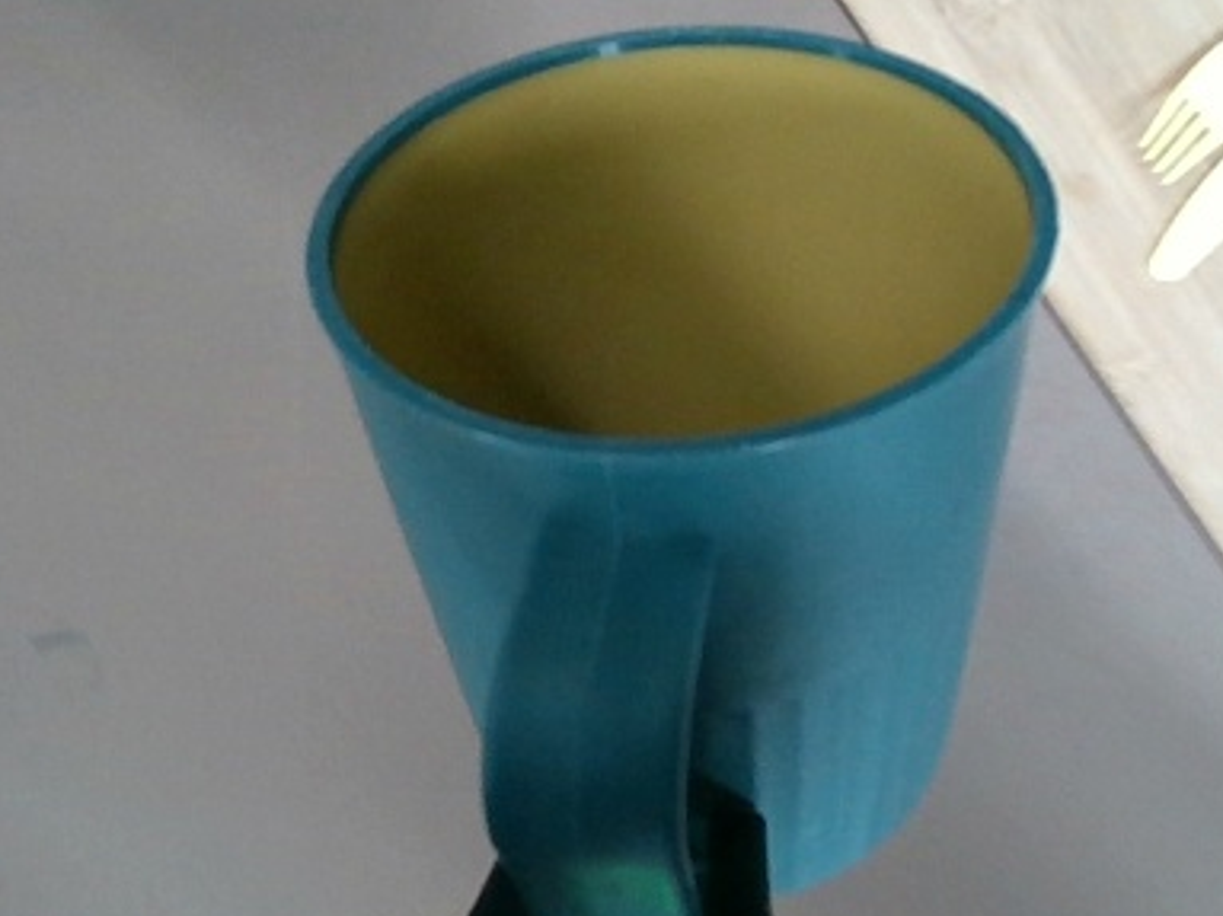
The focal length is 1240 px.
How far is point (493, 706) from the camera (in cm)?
11.1
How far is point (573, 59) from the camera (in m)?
0.15
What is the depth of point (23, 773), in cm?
47.2
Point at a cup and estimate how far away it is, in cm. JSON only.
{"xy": [672, 298], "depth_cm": 17.3}
